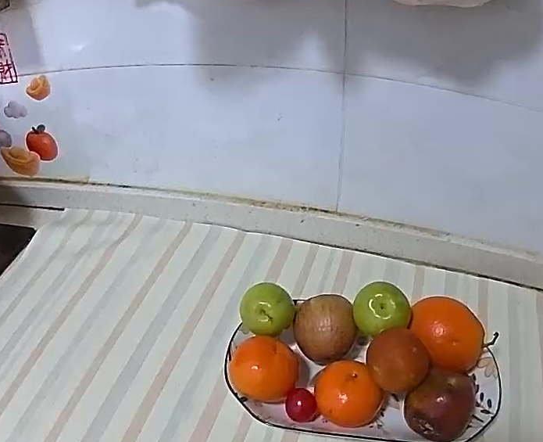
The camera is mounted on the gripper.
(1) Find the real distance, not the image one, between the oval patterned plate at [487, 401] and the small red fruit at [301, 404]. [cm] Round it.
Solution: Approx. 19 cm.
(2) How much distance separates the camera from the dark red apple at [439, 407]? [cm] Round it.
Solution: Approx. 37 cm.
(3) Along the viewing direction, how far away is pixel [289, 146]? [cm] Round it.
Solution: Approx. 58 cm.
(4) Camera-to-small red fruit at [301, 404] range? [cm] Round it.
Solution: Approx. 40 cm.
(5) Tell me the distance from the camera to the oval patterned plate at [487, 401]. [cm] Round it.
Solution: Approx. 41 cm.
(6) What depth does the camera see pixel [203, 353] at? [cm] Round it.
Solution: Approx. 49 cm.
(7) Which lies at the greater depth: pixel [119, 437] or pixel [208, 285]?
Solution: Pixel [208, 285].
